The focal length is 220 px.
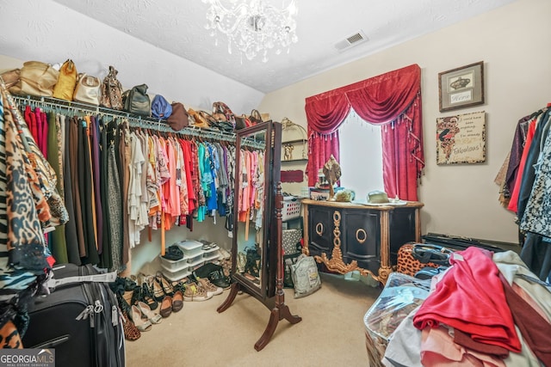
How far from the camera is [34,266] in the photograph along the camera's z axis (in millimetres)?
536

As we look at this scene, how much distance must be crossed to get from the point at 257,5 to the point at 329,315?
8.06 ft

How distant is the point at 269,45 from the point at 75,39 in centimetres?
169

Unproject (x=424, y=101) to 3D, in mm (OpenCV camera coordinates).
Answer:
(1486, -814, 2188)

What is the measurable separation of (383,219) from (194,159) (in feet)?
6.45

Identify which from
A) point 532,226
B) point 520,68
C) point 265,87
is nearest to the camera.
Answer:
point 532,226

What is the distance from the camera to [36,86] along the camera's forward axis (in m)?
1.62

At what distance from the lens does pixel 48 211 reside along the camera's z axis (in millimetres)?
650

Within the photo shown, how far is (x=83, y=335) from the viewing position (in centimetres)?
85

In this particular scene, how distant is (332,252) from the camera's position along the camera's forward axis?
2.18 m

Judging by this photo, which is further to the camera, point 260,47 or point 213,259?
point 213,259

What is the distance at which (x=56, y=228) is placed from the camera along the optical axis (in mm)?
1496

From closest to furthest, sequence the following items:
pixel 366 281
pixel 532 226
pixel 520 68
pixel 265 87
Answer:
pixel 532 226 < pixel 520 68 < pixel 366 281 < pixel 265 87

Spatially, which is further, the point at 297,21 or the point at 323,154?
the point at 323,154

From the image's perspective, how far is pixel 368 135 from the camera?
8.55 ft

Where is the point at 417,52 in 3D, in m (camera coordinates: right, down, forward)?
(1.42, -1.31, 2.20)

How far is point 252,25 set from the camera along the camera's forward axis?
170 cm

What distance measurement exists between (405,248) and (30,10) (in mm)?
3421

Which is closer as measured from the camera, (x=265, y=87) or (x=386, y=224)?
(x=386, y=224)

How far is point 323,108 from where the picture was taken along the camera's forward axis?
2.83m

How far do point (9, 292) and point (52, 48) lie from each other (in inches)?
89.2

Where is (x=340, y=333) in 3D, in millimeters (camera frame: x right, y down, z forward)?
(493, 1142, 1667)

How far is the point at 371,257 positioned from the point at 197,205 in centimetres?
181
